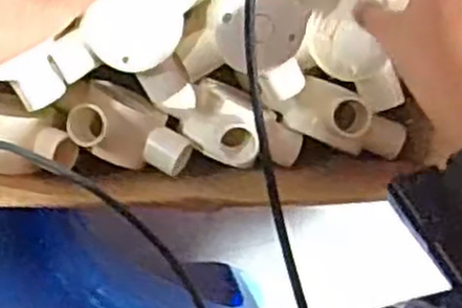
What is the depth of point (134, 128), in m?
0.567
